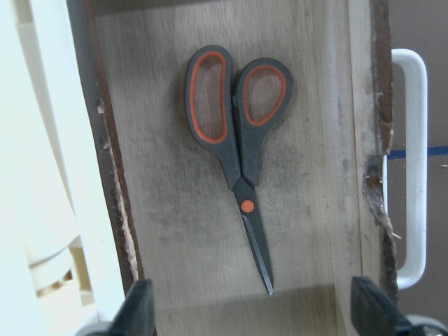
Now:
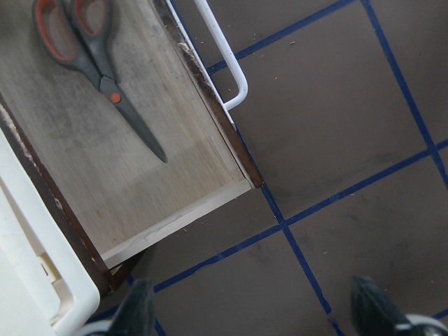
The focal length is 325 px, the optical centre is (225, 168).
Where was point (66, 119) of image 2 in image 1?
[175, 204]
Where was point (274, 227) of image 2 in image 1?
out of view
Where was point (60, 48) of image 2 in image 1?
[203, 118]
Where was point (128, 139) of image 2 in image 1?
[239, 253]
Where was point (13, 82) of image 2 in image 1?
[129, 137]
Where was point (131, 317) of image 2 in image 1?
on the gripper
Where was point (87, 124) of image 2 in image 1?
[198, 219]
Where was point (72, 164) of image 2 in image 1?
[162, 257]
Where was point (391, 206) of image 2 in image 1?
out of view
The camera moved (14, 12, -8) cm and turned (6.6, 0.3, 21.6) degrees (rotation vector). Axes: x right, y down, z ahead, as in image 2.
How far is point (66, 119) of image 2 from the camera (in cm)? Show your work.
In image 1: (175, 204)
Lens distortion: small
With the camera's turn undone = (175, 204) rotated by (-6.6, -0.3, -21.6) degrees = (196, 258)
Disparity in y = 258 − 119 = 139 px
Pixels from centre = 258 − 168 = 90 px
Depth = (focal length × move down − pixels from centre × move ahead) / disparity = (325 × 12 − 90 × (-8)) / 139 = (3900 − (-720)) / 139 = 4620 / 139 = 33.2 cm
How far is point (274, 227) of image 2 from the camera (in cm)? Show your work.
In image 1: out of view, so can't triangulate
Depth ≈ 47.3 cm
